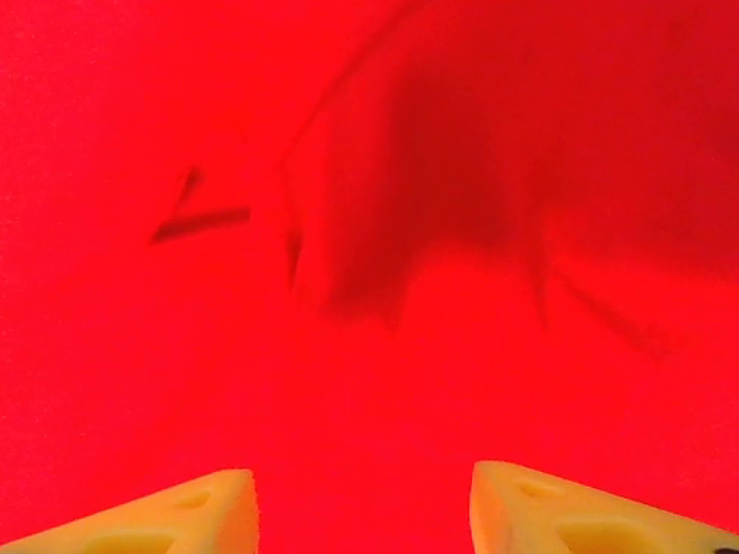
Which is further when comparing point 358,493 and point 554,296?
point 358,493

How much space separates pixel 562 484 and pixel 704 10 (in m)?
0.111

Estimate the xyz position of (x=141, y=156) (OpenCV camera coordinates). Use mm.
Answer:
(-65, -35, 162)

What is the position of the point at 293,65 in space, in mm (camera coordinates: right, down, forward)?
(-20, -55, 148)

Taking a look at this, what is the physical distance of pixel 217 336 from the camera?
0.562ft

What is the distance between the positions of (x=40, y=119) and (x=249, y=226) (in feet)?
0.240

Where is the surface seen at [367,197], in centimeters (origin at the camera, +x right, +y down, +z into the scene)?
(-0.1, -2.1, 15.2)

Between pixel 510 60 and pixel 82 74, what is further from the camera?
pixel 82 74

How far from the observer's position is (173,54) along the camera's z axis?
154 millimetres

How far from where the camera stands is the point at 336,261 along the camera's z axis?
0.157 metres

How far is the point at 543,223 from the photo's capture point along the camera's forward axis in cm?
14.6

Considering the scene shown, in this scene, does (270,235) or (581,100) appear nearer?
(581,100)

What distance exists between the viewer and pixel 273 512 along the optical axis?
0.605ft

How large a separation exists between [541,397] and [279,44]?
117mm

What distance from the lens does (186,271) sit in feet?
0.552

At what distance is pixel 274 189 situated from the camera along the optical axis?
157 millimetres

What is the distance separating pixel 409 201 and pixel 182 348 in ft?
0.274

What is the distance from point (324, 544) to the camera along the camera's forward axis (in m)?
0.182

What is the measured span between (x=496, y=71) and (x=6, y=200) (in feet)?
0.500

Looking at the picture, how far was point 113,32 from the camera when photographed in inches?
6.17
